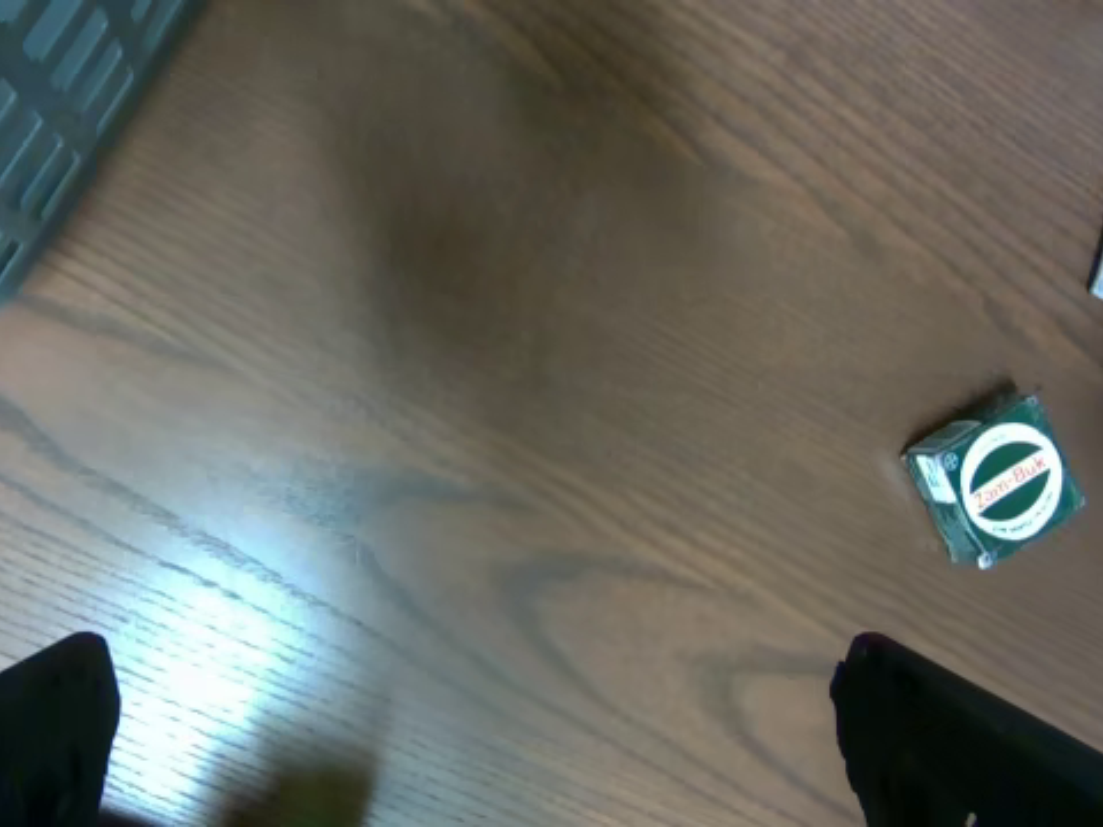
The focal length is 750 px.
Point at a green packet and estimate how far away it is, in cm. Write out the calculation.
Location: (986, 467)
Edges: (931, 513), (1060, 451)
Span in pixels = sqrt((1060 - 931)^2 + (513 - 451)^2) = 143 px
Actual span ≈ 6.7 cm
Distance from the camera = focal length * actual span / span in pixels = 750 * 6.7 / 143 = 35.1 cm
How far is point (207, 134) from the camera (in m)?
0.318
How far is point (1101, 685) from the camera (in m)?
0.390
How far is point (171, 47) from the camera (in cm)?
31.1
